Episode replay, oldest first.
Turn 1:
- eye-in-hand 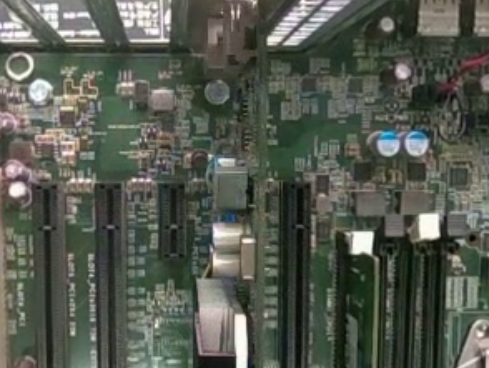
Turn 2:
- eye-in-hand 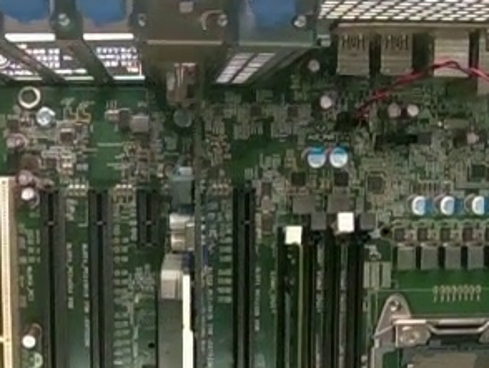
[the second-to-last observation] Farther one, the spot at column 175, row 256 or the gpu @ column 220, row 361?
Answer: The spot at column 175, row 256
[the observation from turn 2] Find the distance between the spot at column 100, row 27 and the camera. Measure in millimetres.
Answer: ~169 millimeters
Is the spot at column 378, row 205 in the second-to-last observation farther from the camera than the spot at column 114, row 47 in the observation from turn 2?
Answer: Yes
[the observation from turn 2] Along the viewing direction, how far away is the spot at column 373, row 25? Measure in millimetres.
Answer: ~254 millimeters
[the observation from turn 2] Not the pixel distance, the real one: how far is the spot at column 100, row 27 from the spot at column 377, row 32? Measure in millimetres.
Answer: ~132 millimeters
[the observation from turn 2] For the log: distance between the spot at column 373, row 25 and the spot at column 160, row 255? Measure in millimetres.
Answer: ~127 millimeters
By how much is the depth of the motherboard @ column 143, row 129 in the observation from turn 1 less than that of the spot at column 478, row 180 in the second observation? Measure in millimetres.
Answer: 78 millimeters
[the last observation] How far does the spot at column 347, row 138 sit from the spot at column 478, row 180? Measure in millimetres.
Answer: ~62 millimeters
